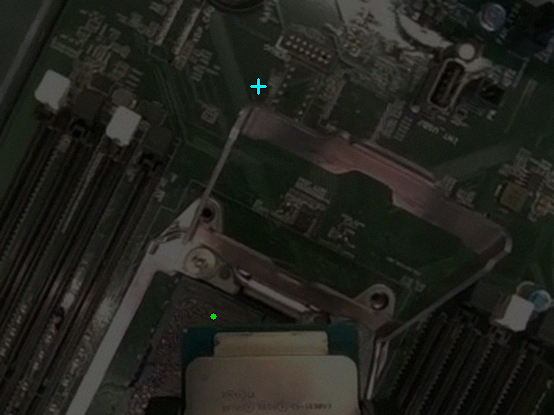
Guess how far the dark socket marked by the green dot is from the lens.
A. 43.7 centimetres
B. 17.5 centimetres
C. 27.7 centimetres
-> B
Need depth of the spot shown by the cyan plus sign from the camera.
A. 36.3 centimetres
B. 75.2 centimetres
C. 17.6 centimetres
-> C
